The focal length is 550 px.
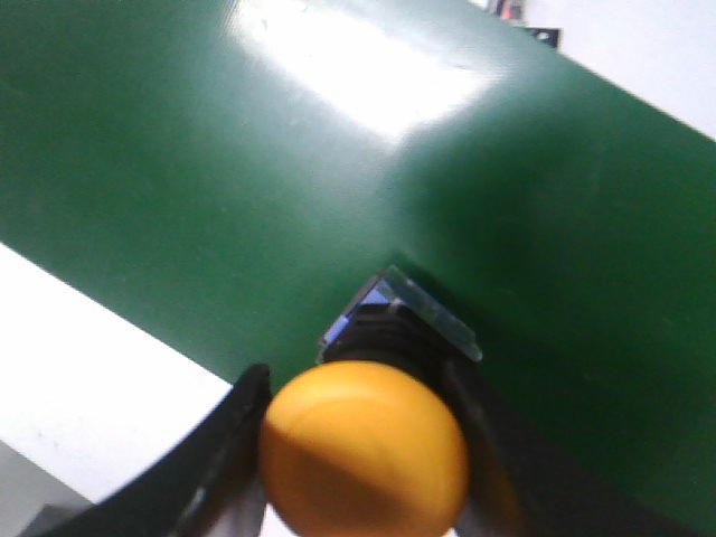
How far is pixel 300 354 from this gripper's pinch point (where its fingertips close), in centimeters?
7.8

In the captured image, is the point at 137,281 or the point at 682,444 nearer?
the point at 682,444

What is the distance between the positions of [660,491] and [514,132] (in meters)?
0.124

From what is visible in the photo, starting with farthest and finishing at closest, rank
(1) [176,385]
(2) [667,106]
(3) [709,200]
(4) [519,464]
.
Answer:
(1) [176,385] > (2) [667,106] > (3) [709,200] > (4) [519,464]

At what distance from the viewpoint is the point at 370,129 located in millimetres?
174

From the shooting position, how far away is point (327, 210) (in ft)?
0.593

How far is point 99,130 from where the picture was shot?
0.190 metres

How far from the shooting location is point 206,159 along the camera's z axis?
0.185 m

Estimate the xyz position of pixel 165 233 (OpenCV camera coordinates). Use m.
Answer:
(-0.066, -0.008, 0.192)

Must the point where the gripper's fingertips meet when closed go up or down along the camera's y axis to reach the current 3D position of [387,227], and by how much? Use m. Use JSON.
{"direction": "up", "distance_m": 0.041}

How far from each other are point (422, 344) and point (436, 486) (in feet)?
0.135

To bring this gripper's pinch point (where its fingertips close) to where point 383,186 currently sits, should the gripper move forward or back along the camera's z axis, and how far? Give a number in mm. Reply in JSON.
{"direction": "forward", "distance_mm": 60}

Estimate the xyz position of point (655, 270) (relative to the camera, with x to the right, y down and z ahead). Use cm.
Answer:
(9.0, 0.4, 16.7)

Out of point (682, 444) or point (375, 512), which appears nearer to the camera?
point (375, 512)

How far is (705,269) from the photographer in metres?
0.164

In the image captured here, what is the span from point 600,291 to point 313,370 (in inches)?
4.39

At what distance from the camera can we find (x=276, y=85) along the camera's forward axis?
0.176 meters

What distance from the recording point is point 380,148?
0.571ft

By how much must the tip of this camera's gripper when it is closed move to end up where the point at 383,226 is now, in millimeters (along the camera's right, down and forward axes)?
(6, -41, 62)

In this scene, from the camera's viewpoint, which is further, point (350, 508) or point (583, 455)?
point (583, 455)

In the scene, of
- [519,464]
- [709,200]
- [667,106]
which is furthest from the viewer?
[667,106]

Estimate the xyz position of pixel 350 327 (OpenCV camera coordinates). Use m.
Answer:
(-0.001, 0.017, 0.128)

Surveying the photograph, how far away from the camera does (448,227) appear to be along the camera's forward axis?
17.5cm

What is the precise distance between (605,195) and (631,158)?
0.041ft

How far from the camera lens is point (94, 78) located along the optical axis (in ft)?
0.616

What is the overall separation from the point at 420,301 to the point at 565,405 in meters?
0.065

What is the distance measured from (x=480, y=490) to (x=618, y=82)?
19.6cm
